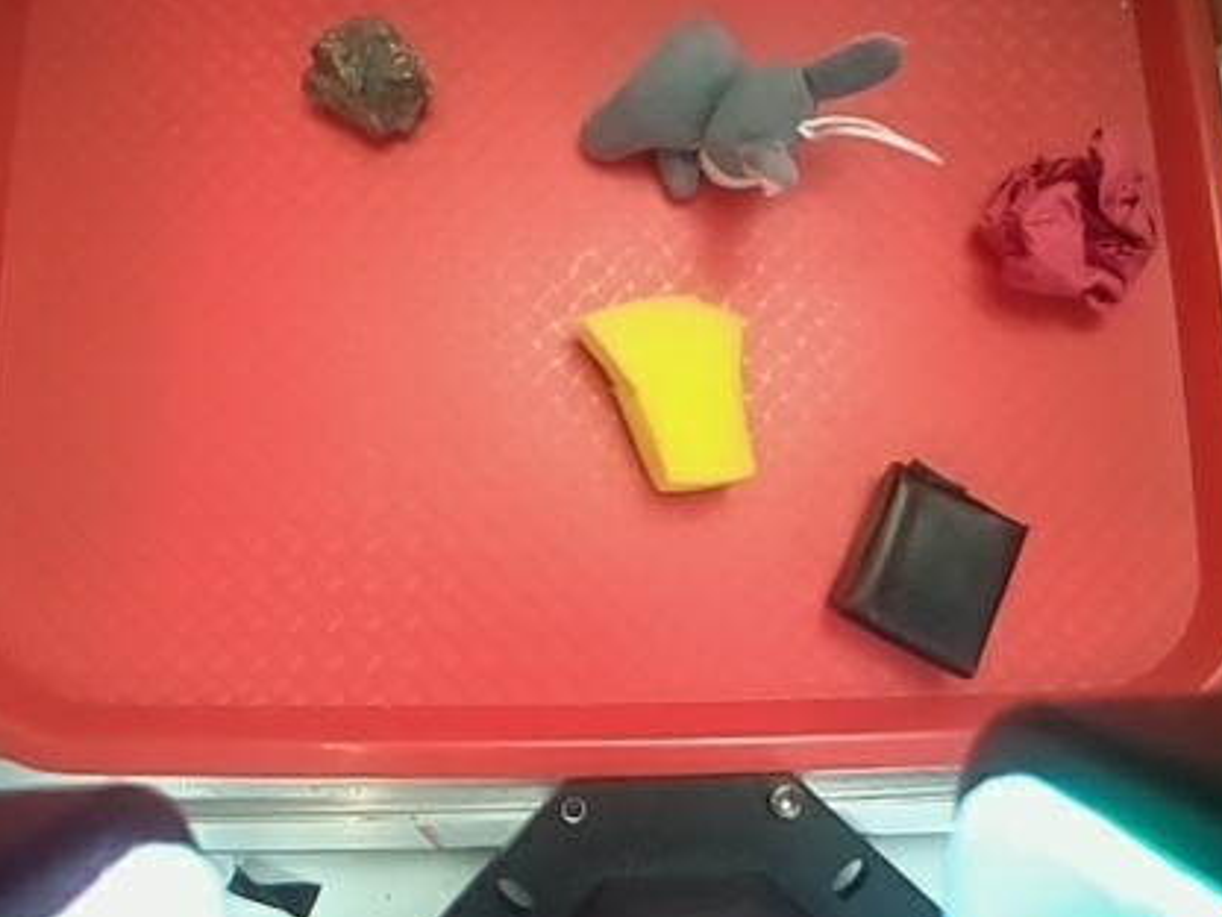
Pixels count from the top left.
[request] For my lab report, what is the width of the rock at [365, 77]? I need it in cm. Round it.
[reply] 4 centimetres
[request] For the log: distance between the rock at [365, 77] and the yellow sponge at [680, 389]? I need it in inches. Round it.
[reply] 5 inches
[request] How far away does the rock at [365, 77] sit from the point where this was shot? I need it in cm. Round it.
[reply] 28 centimetres
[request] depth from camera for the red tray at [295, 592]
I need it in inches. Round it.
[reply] 11 inches
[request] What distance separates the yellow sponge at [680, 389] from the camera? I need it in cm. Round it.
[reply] 26 centimetres
